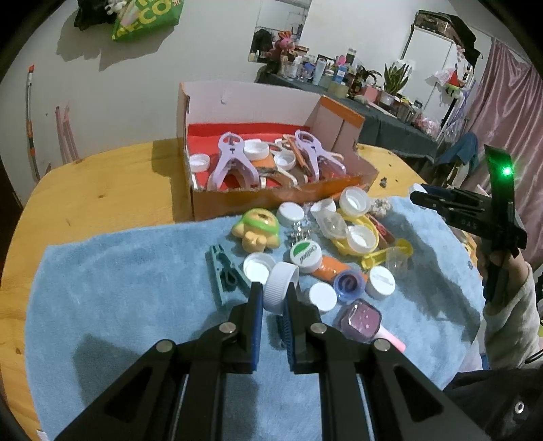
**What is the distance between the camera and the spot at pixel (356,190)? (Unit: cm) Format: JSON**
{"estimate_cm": 24.7}

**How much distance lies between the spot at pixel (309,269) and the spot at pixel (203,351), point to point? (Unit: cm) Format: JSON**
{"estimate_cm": 14.4}

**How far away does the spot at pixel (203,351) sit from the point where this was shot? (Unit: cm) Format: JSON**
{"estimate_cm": 6.2}

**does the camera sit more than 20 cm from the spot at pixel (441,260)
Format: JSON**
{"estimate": true}

